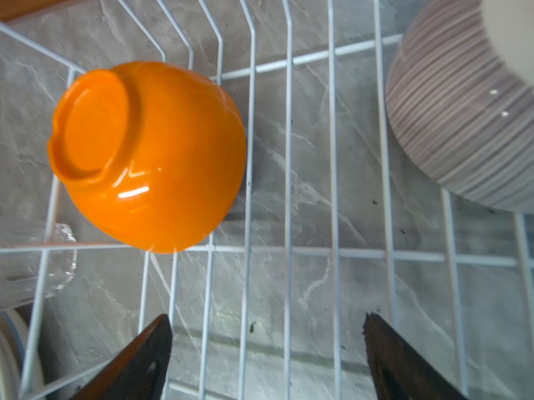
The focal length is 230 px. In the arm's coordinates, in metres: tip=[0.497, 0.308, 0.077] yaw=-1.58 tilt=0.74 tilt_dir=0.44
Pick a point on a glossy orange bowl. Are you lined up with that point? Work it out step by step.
Glossy orange bowl: at (148, 141)
Spot straight below the gripper: (296, 295)
Offset right in the image ≈ -0.048 m
Offset up in the image ≈ 0.075 m
Image right, in the arm's axes = (cos(yaw), sin(yaw)) = (cos(-1.58), sin(-1.58)) = (-0.009, -1.000)
Image up, in the arm's axes = (-sin(yaw), cos(yaw)) = (1.000, -0.009)
Move = offset right · image right + offset up · image up = -0.048 · (-0.009, -1.000) + 0.075 · (1.000, -0.009) = (0.075, 0.047) m
Goal = tip + move = (0.497, 0.308) + (0.075, 0.047) = (0.572, 0.355) m
Distance to move = √(0.075² + 0.047²) = 0.089 m
Lined up (within 0.02 m)? 0.089 ≥ 0.02, so no
